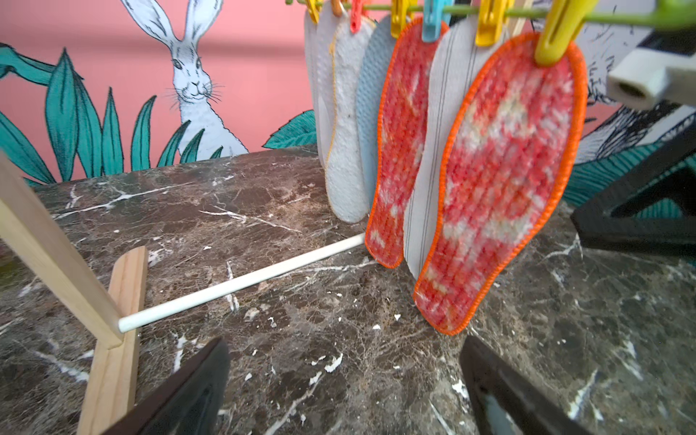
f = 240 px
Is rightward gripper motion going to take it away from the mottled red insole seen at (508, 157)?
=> Nope
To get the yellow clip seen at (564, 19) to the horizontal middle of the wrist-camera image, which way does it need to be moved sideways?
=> left
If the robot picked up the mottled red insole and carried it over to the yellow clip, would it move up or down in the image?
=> up
